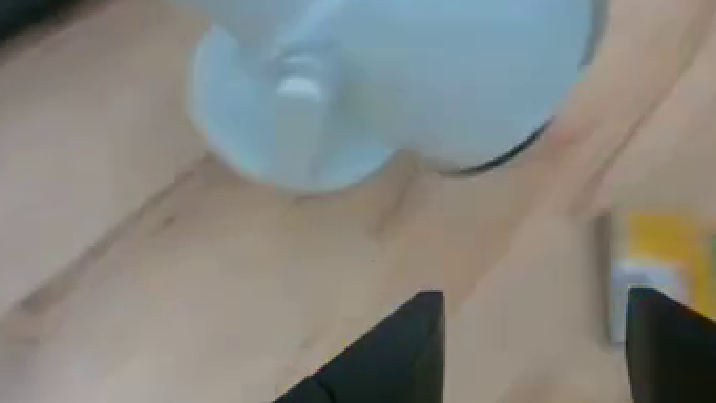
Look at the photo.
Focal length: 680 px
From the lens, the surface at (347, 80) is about 0.228m away.
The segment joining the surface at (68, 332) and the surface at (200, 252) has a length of 0.057m.
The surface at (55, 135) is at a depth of 0.317m.
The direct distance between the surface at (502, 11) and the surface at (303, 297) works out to 0.154m.
